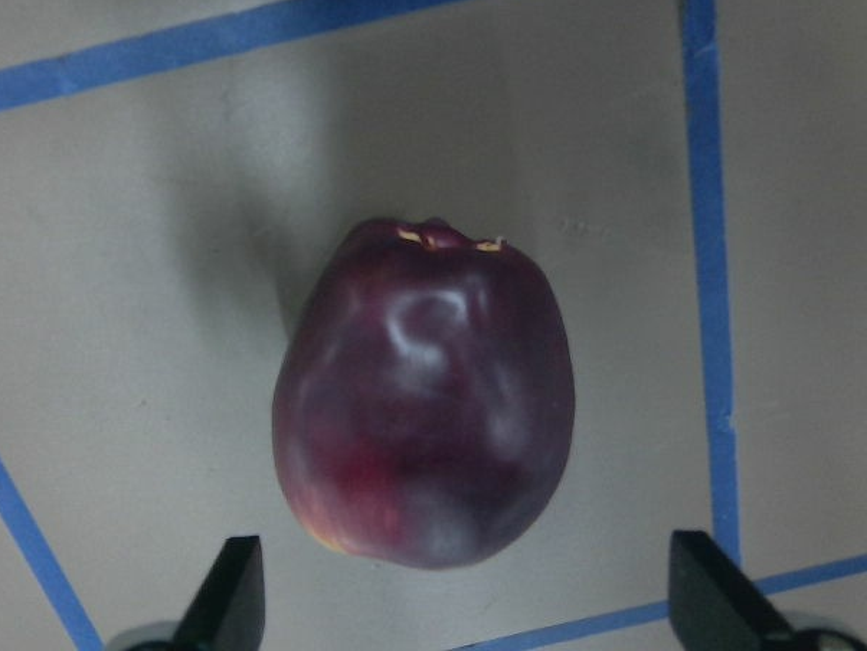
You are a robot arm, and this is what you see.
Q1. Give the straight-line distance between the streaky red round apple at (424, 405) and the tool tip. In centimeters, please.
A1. Around 3.5 cm, I'd say.

